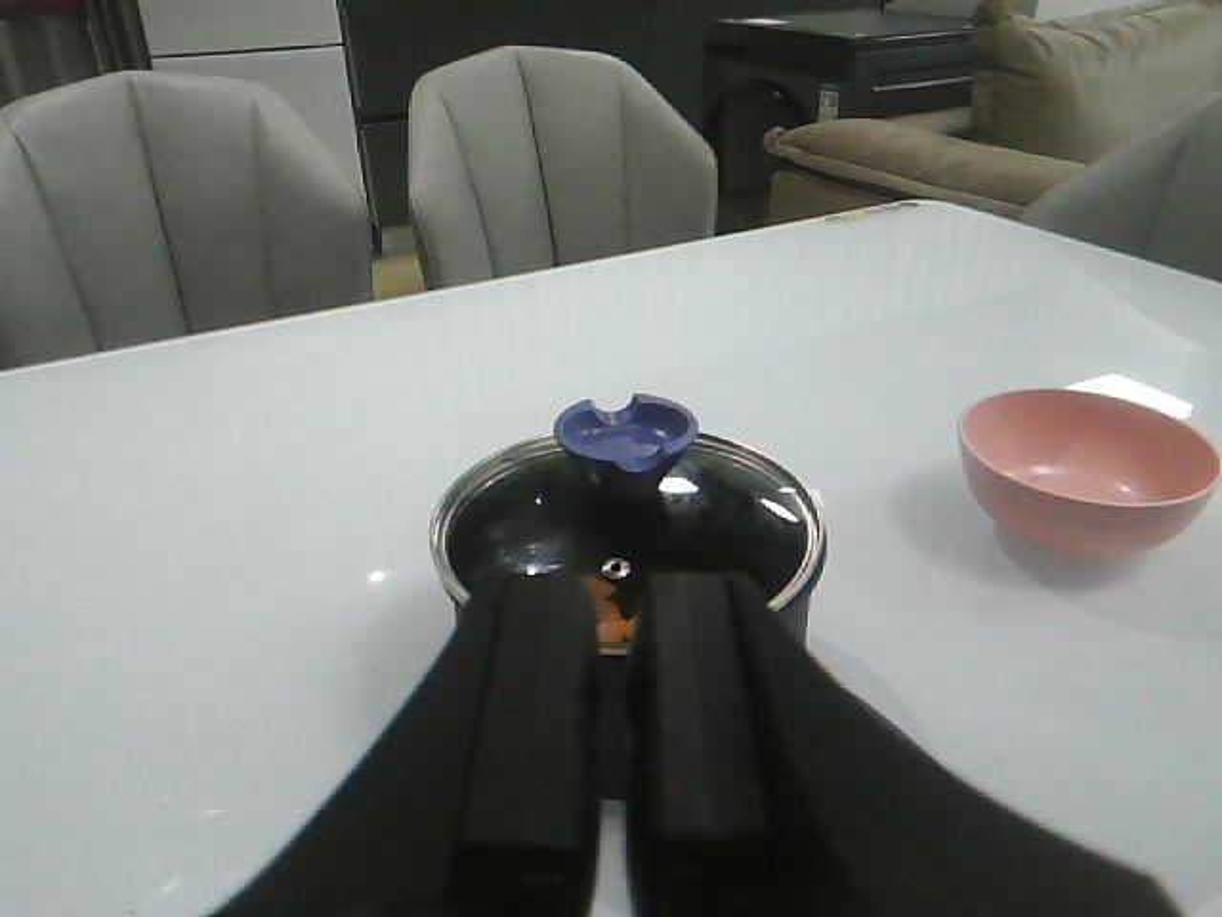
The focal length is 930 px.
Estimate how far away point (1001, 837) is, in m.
0.068
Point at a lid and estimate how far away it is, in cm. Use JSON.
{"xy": [531, 514], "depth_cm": 44.0}
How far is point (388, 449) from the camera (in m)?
0.663
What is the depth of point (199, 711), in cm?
44.6
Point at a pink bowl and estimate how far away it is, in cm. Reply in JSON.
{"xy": [1100, 476], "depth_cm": 56.1}
